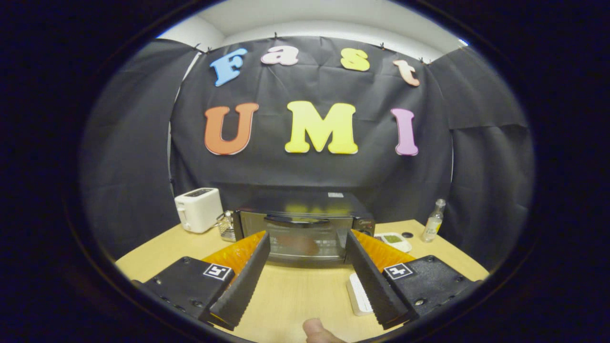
[INFO] pixel <258, 130> depth from viewpoint: 27in
[INFO] pixel <308, 238> z-depth: 13in
[INFO] closer to camera (pixel <244, 270> vs pixel <311, 129>): Pixel <244, 270>
[INFO] pixel <375, 168> camera distance: 27in
[INFO] pixel <280, 163> depth estimate: 27in
